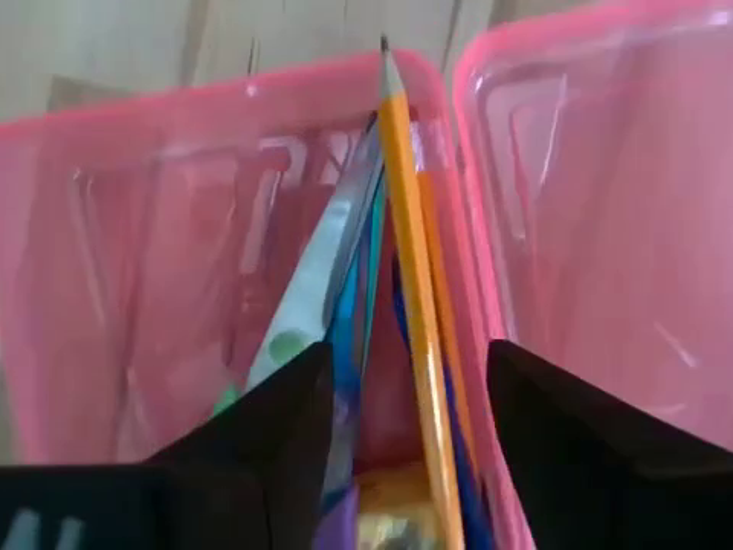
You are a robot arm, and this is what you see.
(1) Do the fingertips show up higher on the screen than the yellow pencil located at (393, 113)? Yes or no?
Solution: No.
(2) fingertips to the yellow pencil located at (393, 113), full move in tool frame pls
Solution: 6 mm to the left, 51 mm up and 16 mm forward.
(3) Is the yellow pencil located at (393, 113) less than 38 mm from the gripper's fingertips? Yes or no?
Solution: No.
